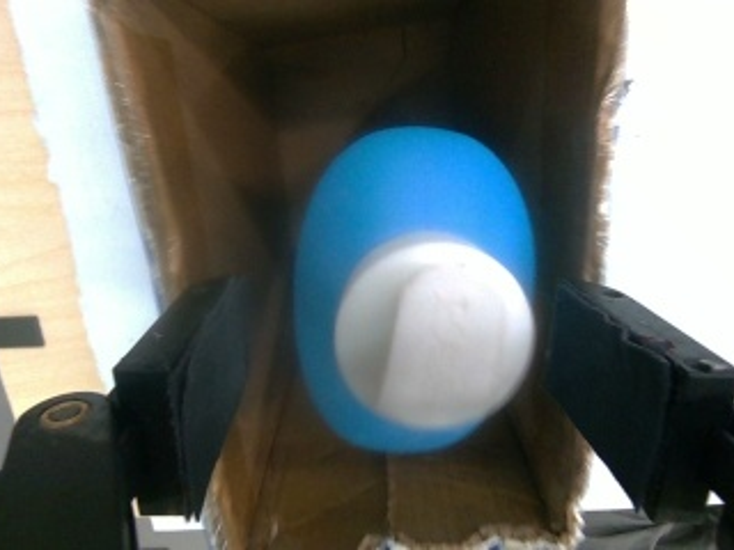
Comparing how far the surface at [586, 264] and the surface at [310, 191] are from the camera, the nearer is the surface at [586, 264].
The surface at [276, 113] appears at a camera distance of 9.9 inches.
The actual distance between the surface at [586, 264] and the surface at [241, 205] is close to 4.5 inches.
From the lens, the surface at [700, 289] is about 11.1 inches away.
Between the surface at [241, 205] and the surface at [498, 315], the one that lies farther from the camera is the surface at [241, 205].
